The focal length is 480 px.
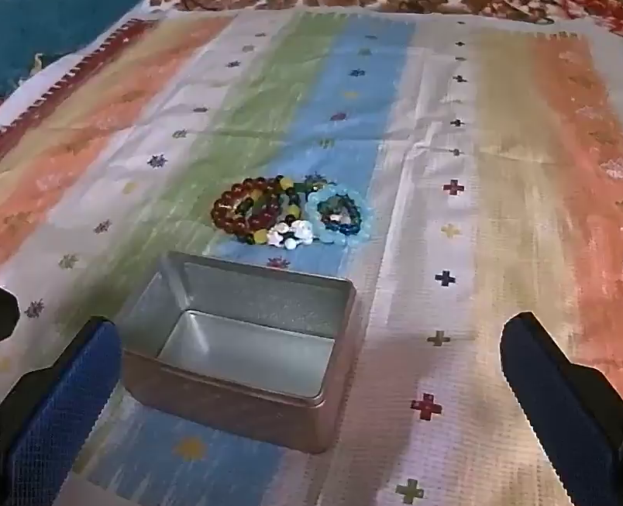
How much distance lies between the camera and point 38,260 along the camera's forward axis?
419 millimetres

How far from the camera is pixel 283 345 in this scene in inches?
13.66

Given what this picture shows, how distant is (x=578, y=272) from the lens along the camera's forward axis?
1.191ft

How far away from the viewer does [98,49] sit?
81.1cm

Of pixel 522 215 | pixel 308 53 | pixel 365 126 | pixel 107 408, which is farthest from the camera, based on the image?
pixel 308 53

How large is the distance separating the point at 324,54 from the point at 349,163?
27.7 cm

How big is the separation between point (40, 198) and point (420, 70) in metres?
0.523

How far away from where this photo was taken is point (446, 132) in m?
0.509

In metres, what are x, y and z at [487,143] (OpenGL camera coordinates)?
(0.192, 0.116, -0.486)

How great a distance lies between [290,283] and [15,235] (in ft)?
1.112

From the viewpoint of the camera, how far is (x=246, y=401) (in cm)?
26.0

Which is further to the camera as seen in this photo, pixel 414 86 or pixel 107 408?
pixel 414 86

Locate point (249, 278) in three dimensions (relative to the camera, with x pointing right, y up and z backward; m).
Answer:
(-0.043, -0.018, -0.326)

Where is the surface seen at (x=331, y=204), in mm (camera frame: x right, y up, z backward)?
(18, 45, -440)

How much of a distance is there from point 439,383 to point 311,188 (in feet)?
0.768

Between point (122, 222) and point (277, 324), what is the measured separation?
209mm

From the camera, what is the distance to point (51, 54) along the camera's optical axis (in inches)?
29.92

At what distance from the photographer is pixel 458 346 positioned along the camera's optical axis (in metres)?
0.326

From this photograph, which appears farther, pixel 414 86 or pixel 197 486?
pixel 414 86

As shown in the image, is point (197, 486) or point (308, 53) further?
point (308, 53)

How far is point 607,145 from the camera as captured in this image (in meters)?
0.473

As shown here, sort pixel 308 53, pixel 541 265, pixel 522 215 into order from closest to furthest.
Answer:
pixel 541 265
pixel 522 215
pixel 308 53

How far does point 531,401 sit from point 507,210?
355 millimetres
